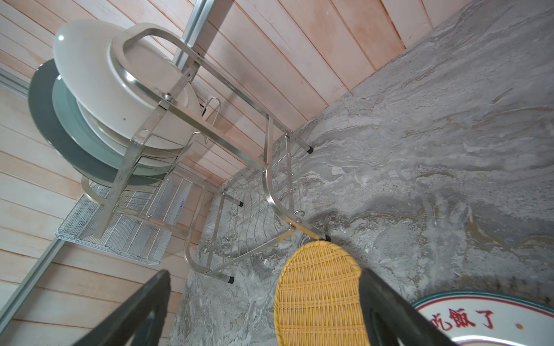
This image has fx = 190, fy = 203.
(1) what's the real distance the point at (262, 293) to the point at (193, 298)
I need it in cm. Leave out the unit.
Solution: 36
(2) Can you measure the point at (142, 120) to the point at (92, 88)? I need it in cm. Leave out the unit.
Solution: 6
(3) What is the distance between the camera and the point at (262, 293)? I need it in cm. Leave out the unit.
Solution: 41
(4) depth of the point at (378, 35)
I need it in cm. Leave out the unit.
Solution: 42
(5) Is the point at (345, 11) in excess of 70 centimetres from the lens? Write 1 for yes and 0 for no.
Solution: 0
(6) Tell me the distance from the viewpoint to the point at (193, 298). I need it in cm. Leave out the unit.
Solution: 65
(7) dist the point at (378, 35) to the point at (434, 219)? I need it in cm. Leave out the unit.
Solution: 38
